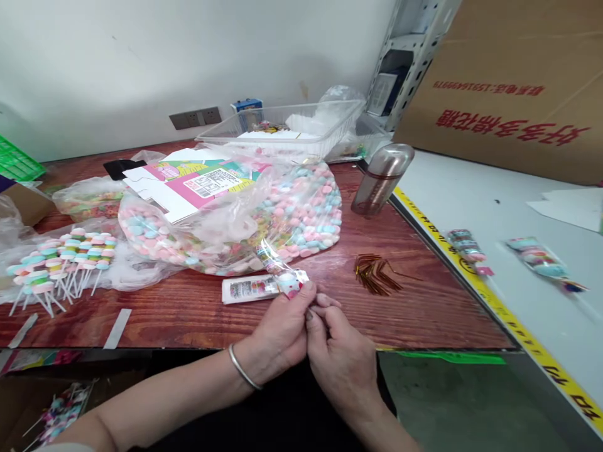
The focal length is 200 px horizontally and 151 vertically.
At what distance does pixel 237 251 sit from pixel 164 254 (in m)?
0.157

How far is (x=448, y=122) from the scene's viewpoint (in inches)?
26.62

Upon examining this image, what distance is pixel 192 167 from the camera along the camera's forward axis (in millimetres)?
448

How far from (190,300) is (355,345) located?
0.295 m

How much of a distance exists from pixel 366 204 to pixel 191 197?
400 mm

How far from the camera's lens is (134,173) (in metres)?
0.383

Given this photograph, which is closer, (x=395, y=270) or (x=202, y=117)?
(x=395, y=270)

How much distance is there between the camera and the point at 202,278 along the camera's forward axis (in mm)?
385

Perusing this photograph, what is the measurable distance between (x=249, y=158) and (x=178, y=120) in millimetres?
802

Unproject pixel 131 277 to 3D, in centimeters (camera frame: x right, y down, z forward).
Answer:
(-35.9, 14.9, 34.2)

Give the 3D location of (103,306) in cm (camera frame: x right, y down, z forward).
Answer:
(-41.1, 23.0, 31.8)

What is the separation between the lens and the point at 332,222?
47.9 centimetres

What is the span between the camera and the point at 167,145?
90.7 cm

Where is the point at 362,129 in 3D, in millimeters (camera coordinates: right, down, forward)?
(191, -435, 754)

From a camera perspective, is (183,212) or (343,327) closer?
(343,327)

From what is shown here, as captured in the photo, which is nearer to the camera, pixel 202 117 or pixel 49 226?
pixel 49 226

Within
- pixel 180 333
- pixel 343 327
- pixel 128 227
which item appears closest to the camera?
pixel 343 327

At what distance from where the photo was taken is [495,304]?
410 millimetres

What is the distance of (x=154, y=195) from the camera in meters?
0.357

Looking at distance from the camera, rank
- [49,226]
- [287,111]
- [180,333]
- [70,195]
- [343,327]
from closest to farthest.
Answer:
[343,327] → [180,333] → [70,195] → [49,226] → [287,111]

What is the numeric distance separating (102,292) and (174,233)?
0.899 feet

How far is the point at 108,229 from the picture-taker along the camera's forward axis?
15.68 inches

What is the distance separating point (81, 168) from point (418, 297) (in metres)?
1.438
